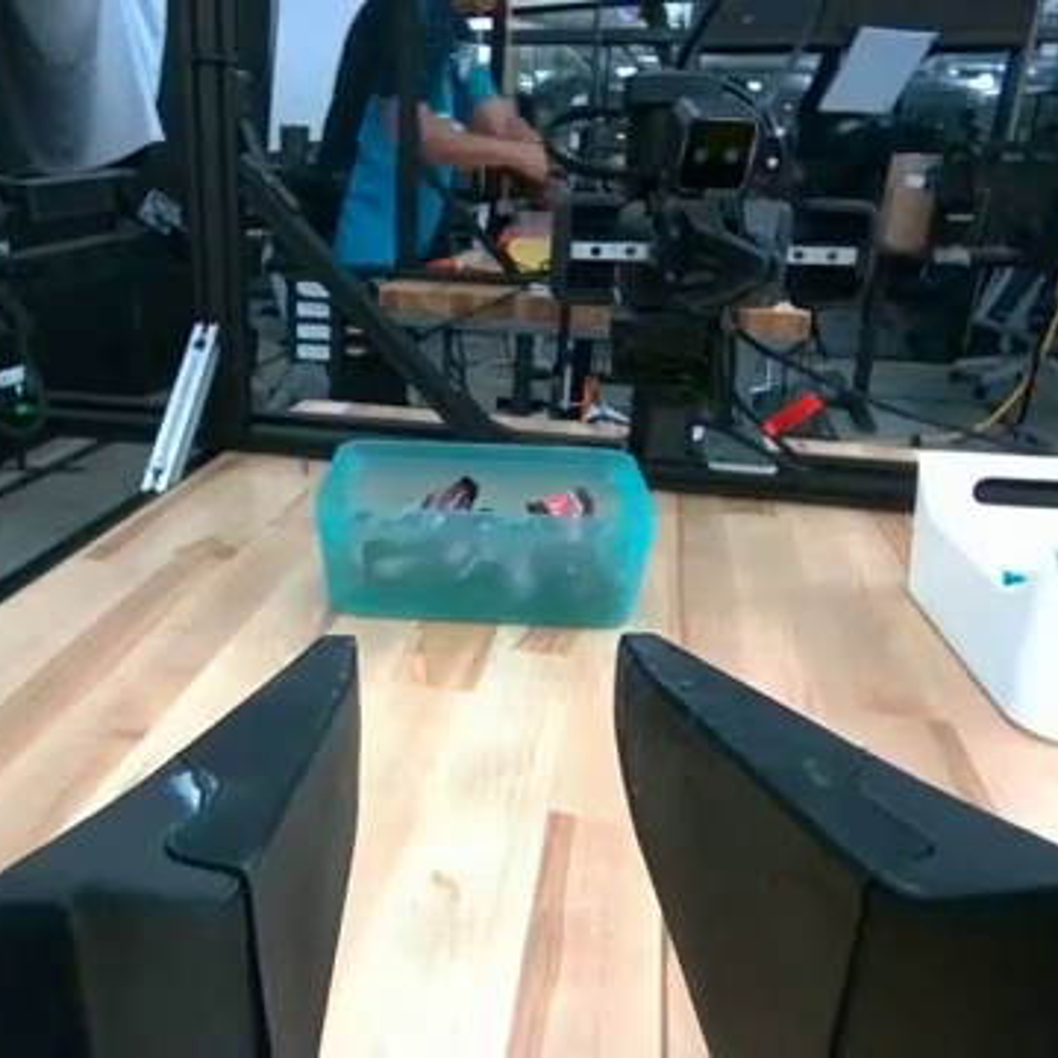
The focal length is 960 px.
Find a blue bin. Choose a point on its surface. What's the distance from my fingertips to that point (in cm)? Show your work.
Where the fingertips would meet: at (514, 687), depth ≈ 10.9 cm
Blue bin: at (495, 562), depth ≈ 50.6 cm
Ahead = object depth − fingertip depth = 50.6 − 10.9 = 39.7 cm
Right of the fingertips ≈ 2.8 cm
Down from the fingertips ≈ 0.2 cm
Total distance = √(ahead² + right² + down²) = √(39.7² + 2.8² + 0.2²) = 39.8 cm
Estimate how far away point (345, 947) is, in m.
0.310
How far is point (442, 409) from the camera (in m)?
0.759
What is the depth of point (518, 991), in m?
0.295
